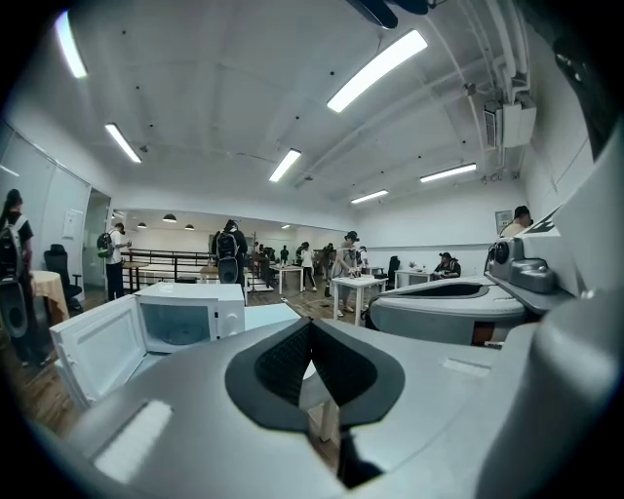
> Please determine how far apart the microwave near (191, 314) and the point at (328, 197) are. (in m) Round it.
5.4 metres
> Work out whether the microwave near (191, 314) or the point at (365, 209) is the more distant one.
The point at (365, 209)
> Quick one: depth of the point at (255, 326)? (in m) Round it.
0.8 metres
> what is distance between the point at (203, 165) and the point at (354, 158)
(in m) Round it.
4.0 metres
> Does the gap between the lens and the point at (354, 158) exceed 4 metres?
No
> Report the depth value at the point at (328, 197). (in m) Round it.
5.3 metres
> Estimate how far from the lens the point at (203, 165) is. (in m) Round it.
3.2 metres
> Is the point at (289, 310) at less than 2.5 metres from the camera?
Yes
